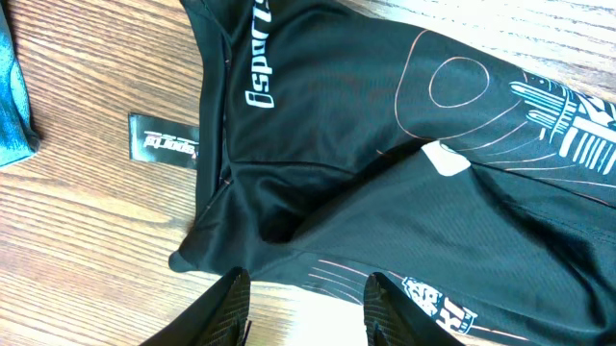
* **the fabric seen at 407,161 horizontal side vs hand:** right
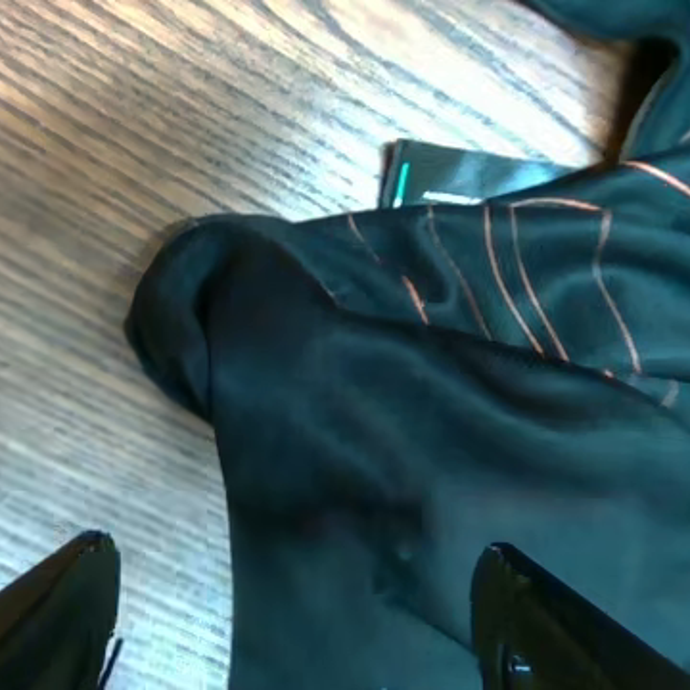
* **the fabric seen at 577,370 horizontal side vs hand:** right
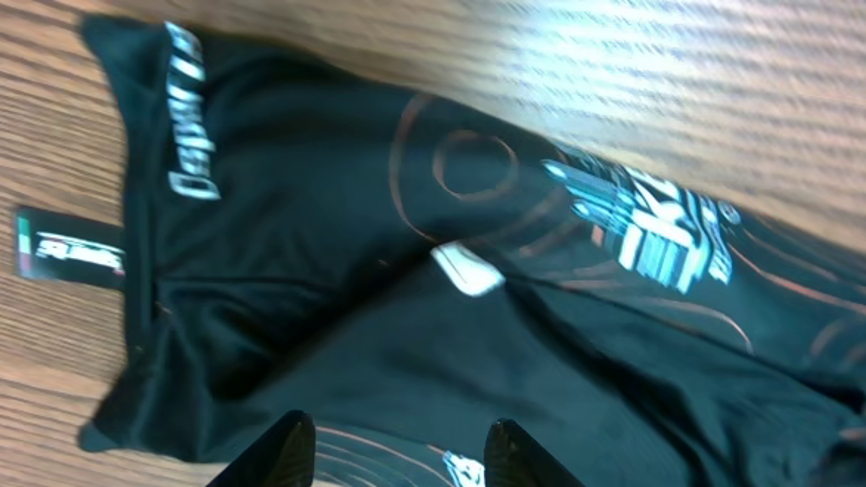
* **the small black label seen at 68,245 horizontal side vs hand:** left
